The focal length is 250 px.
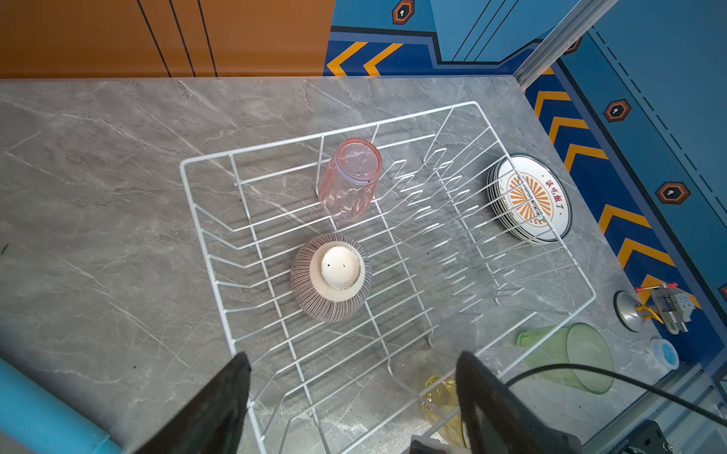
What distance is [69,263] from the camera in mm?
302

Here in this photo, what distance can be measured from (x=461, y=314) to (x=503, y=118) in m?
0.473

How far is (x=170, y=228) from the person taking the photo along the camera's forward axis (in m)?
0.345

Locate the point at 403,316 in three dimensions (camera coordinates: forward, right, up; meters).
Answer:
(0.390, 0.076, -0.134)

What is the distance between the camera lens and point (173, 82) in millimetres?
417

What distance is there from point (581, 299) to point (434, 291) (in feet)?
1.077

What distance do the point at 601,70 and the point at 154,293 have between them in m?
0.953

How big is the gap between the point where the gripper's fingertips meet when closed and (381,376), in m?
0.302

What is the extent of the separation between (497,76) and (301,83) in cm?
53.0

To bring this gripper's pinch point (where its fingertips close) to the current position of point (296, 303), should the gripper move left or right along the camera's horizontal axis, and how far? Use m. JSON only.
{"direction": "left", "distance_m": 0.080}

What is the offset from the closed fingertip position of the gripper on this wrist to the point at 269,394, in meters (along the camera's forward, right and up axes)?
(0.219, -0.104, -0.147)

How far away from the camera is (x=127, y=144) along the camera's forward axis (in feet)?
1.197

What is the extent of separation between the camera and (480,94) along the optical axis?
0.632 metres

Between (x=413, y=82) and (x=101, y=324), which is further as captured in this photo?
(x=413, y=82)

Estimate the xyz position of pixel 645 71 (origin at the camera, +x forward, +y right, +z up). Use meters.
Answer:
(0.523, 0.600, 0.290)

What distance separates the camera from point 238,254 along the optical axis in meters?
0.358

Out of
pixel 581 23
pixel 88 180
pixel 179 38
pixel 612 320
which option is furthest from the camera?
pixel 581 23

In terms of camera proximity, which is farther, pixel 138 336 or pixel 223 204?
pixel 223 204

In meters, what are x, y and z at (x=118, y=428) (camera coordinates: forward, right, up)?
(0.268, -0.248, -0.203)

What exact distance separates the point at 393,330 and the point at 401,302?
4.0 cm

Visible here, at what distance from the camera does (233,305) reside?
33.5 centimetres

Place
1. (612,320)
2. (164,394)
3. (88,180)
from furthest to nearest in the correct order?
(612,320) → (88,180) → (164,394)

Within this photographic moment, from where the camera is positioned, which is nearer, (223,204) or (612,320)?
(223,204)

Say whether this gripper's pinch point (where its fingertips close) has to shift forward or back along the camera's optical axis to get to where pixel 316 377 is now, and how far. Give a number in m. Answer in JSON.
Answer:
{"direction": "forward", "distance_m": 0.224}

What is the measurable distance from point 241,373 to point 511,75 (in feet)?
3.062

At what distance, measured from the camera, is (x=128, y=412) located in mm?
274

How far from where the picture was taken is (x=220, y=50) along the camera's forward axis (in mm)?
428
